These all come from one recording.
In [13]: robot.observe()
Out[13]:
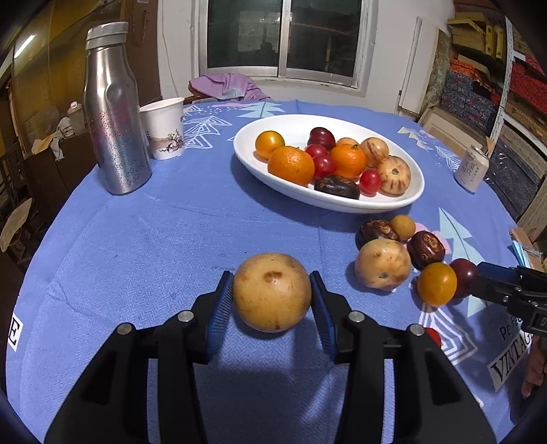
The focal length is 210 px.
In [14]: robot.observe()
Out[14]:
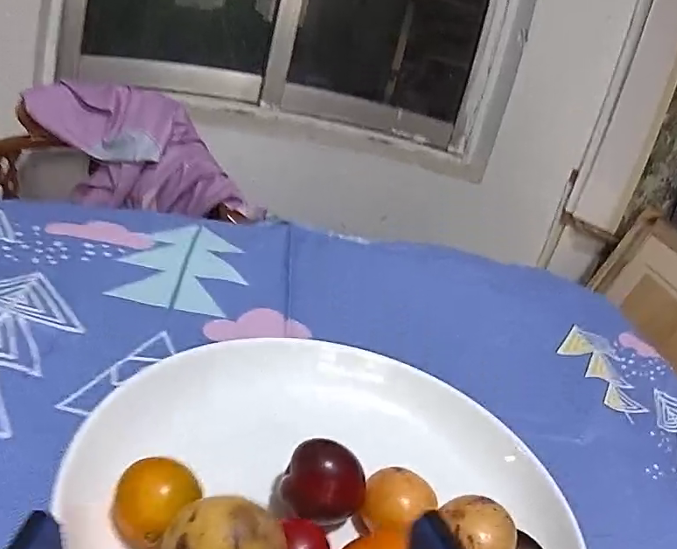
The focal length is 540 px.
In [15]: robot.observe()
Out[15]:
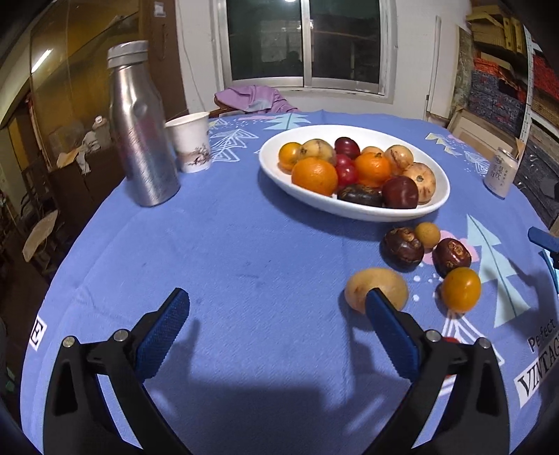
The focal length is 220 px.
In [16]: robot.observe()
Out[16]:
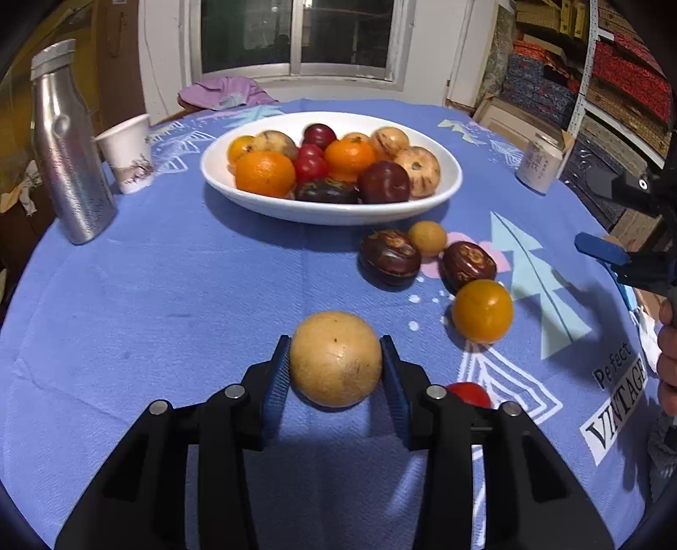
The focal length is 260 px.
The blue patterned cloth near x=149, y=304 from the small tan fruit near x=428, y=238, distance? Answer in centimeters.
19.2 cm
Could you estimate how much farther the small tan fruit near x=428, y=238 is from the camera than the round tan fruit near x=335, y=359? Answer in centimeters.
6.9 cm
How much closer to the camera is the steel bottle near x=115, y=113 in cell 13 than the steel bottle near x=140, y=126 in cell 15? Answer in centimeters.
3.1 cm
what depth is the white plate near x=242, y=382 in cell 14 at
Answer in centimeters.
29.3 cm
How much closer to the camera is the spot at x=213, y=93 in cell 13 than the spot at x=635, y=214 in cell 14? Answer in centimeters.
61.7 cm
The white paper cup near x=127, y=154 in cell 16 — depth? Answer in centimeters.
19.5 cm
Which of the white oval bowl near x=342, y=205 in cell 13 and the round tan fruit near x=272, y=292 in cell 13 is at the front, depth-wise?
the round tan fruit
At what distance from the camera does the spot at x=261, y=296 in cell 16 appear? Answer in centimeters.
15.2 cm
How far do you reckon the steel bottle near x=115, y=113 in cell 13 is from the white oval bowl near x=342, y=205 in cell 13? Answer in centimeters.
24.8 cm
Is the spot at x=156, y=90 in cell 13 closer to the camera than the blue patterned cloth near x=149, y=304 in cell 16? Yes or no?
no
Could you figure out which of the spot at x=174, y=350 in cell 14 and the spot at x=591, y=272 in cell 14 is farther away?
the spot at x=591, y=272 in cell 14
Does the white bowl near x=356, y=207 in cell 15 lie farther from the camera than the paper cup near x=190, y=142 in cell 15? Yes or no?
no
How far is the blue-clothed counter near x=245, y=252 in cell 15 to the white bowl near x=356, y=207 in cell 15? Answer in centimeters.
10.3 cm
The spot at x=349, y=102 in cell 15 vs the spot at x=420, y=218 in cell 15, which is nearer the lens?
the spot at x=420, y=218 in cell 15
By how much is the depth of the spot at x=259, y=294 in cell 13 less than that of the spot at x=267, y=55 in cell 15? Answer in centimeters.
99.2 cm
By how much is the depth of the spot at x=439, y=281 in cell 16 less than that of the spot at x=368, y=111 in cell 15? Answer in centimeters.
101.3 cm
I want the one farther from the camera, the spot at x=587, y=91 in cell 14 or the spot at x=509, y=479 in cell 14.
the spot at x=587, y=91 in cell 14
